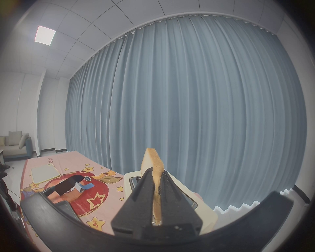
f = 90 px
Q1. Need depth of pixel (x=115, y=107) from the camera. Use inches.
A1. 41.2 in.

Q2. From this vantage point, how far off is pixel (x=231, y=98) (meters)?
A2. 0.601 m.

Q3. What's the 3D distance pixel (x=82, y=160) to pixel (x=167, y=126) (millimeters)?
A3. 789 mm.

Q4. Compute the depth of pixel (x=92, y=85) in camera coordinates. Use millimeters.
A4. 1337 mm.

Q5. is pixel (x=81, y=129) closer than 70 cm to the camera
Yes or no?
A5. No.

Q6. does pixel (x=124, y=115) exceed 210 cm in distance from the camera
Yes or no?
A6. No.

